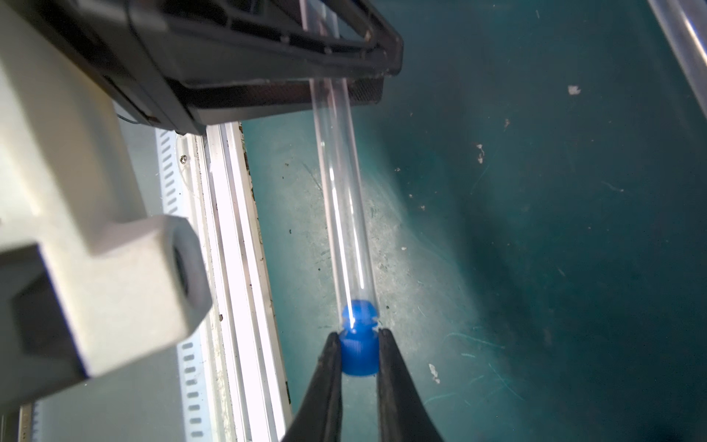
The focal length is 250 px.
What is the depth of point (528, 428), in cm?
14.4
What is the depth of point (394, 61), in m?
0.100
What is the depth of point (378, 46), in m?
0.096
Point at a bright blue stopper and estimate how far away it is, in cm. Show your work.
Pixel: (358, 352)
Edges: (340, 339), (377, 337)
Size in the image = √((377 - 340)² + (339 - 337)²) = 37 px
True size ≈ 1.4 cm
Distance from the camera = focal length × true size / size in the image = 250 × 1.4 / 37 = 9.5 cm
